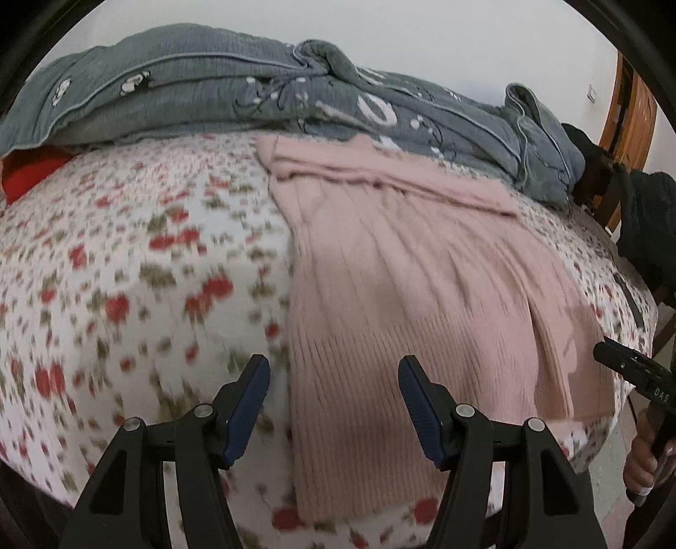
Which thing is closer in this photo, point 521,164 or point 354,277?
point 354,277

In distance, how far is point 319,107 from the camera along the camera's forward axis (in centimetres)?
41.8

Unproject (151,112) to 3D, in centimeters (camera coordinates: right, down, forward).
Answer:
(-36.4, -36.2, 32.6)

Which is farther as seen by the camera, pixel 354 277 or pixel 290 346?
pixel 354 277

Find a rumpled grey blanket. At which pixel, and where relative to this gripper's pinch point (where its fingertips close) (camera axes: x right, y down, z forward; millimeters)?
(253, 93), offset (-156, -425, 245)

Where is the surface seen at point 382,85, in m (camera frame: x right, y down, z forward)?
(0.110, -0.465, 0.436)

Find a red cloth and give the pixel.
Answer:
(30, 173)

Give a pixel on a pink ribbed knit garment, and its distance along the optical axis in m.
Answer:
[414, 275], 0.167 m

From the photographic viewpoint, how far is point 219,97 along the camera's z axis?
357 millimetres

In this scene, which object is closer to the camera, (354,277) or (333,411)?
(333,411)

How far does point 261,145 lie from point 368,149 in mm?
186

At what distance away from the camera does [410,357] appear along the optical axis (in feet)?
0.348

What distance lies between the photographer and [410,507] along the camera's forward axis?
8.9 centimetres

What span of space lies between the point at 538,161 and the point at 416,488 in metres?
0.814

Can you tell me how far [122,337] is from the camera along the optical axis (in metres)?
0.109

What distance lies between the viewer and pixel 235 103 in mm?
379

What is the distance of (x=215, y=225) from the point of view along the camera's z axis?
0.182m

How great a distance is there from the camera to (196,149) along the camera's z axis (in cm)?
33.7

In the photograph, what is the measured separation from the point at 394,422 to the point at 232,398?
7.6 cm

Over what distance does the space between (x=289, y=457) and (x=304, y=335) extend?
0.062 m
